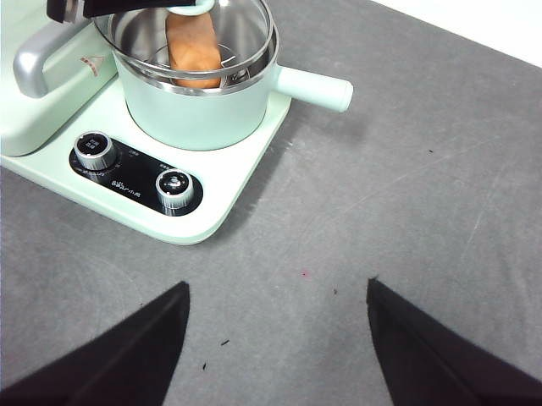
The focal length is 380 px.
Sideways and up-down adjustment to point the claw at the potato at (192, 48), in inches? 3 to the left and 3 up
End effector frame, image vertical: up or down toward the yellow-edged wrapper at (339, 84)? not visible
